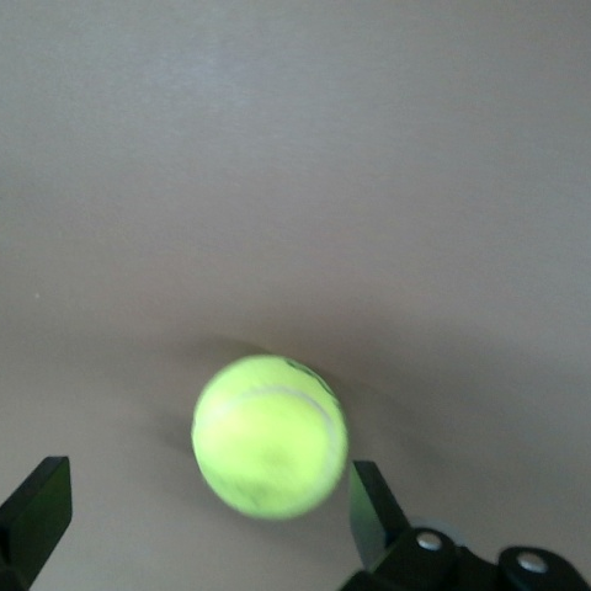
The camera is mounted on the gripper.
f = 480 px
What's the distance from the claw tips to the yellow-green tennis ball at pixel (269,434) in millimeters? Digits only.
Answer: 34
